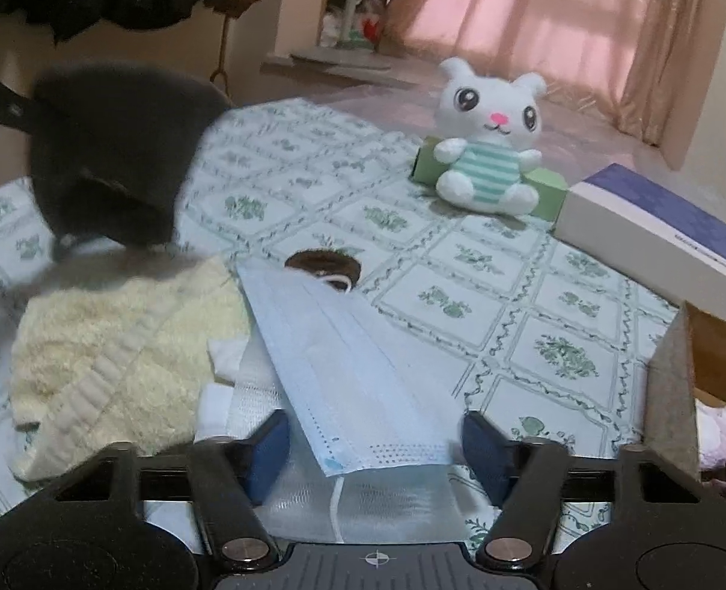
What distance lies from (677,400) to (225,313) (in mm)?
251

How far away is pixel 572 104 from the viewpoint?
1.704 metres

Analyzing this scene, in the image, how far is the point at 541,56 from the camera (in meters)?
1.672

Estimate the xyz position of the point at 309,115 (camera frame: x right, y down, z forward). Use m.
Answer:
(-0.086, -0.283, 0.668)

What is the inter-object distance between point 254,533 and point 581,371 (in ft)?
0.927

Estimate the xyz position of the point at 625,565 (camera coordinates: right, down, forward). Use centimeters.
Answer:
(3.9, 4.0, 5.0)

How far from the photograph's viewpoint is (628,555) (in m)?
0.052

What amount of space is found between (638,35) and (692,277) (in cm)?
169.2

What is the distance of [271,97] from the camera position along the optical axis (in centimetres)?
158.0

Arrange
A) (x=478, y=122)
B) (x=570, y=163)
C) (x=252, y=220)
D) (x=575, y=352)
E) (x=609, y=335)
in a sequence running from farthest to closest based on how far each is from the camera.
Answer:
(x=570, y=163)
(x=478, y=122)
(x=252, y=220)
(x=609, y=335)
(x=575, y=352)

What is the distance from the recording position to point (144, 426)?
0.175 metres

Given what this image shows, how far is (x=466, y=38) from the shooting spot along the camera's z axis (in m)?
1.813

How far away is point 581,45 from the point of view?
156.6 centimetres

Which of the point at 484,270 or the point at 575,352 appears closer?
the point at 575,352

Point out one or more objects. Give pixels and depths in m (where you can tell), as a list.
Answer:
- blue-and-white flat box [690, 251]: 0.373 m
- cream towel [119, 341]: 0.190 m
- brown hair tie [325, 263]
- blue face mask [342, 365]: 0.180 m
- white cloth [258, 408]
- white plush bunny [489, 149]: 0.445 m

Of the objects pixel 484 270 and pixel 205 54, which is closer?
pixel 484 270

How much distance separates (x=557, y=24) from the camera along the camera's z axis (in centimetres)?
157.0

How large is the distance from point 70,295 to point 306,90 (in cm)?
148.6
